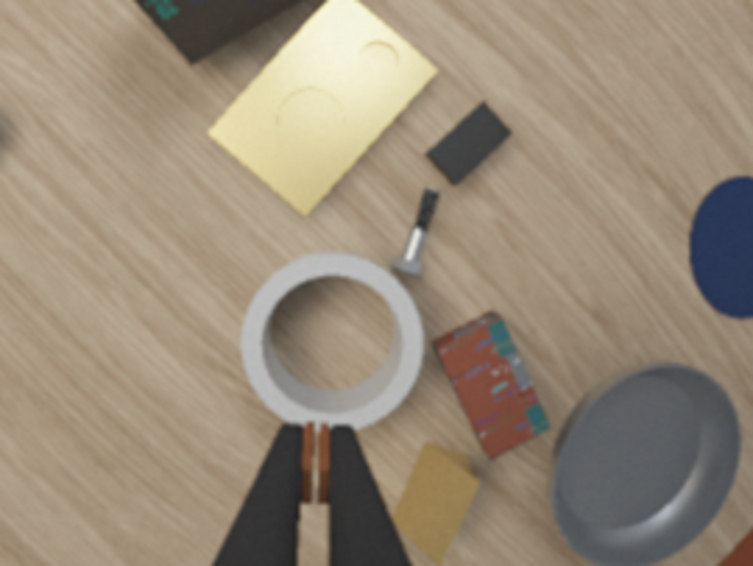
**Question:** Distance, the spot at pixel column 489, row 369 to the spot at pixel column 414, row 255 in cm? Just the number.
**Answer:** 8.0

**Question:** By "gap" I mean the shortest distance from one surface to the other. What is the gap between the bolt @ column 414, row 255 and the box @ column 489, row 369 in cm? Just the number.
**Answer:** 3.9

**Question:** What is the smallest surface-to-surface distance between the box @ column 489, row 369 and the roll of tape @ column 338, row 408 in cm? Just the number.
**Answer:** 1.2

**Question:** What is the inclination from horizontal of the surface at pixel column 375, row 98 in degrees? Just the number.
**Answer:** 0

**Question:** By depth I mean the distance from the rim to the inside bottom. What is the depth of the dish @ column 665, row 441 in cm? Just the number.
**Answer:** 3.3

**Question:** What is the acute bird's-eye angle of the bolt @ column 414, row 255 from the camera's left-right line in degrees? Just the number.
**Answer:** 72

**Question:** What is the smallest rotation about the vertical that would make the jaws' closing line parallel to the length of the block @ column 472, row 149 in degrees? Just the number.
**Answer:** 45

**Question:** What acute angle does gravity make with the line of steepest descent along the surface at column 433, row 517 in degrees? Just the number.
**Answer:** 31

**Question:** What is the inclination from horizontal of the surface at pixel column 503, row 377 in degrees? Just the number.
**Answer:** 0

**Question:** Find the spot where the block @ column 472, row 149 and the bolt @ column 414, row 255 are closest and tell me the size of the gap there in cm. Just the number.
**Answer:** 0.9

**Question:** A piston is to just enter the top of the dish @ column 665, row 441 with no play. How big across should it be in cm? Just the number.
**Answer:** 14.1

